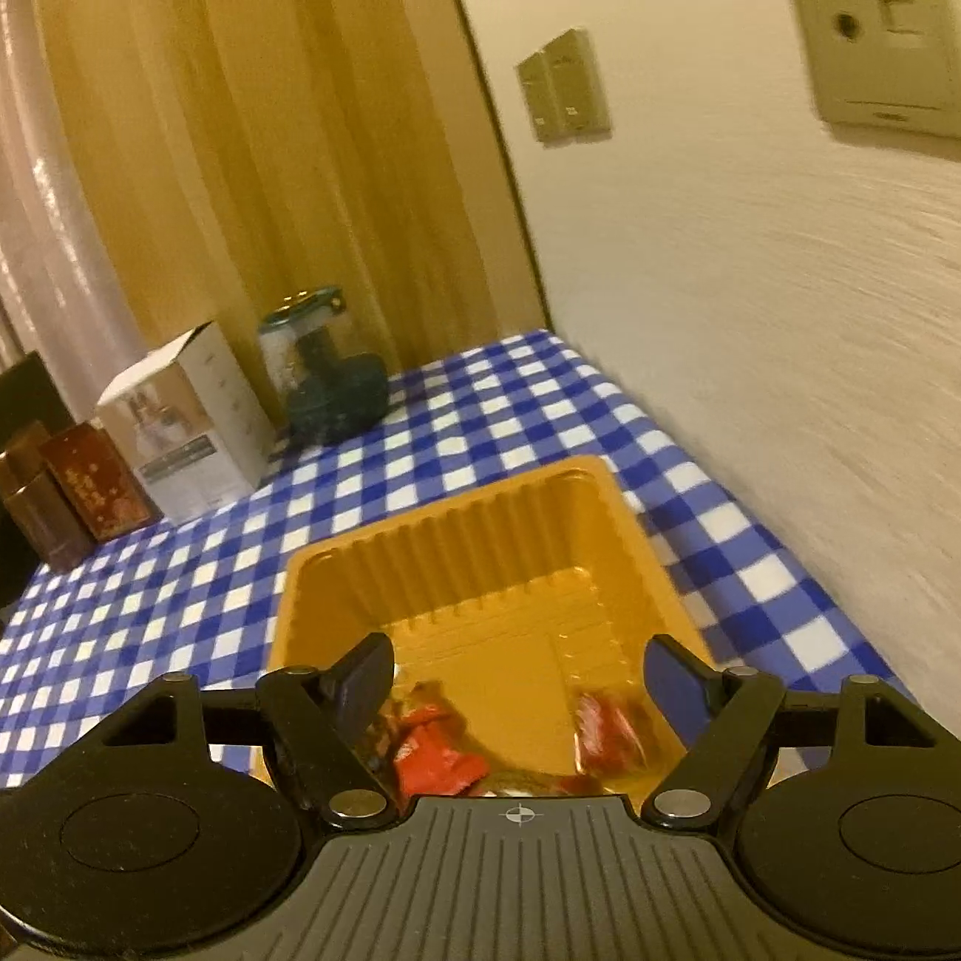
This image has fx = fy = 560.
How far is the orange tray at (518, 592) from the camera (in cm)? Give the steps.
Real size ~ 15.9 cm
Edges: (467, 719), (544, 467)
Size in the image = sqrt((544 - 467)**2 + (719 - 467)**2) = 264 px
Depth = focal length * real size / size in the image = 560 * 15.9 / 264 = 33.7 cm
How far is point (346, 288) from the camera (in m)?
0.62
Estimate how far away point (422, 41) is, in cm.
46.7
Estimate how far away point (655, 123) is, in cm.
26.7
